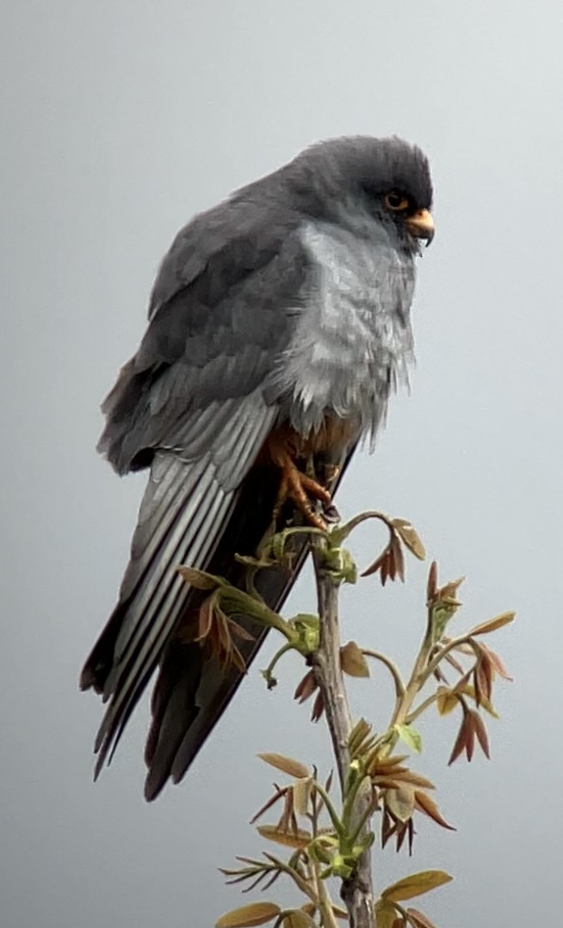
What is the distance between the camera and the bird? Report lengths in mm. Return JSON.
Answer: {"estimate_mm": 745}
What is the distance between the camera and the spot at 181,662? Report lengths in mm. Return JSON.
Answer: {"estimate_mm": 768}
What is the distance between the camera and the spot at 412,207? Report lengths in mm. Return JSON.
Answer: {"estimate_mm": 783}
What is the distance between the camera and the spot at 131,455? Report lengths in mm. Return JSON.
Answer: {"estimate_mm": 775}
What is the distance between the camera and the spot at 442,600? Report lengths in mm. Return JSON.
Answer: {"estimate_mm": 650}
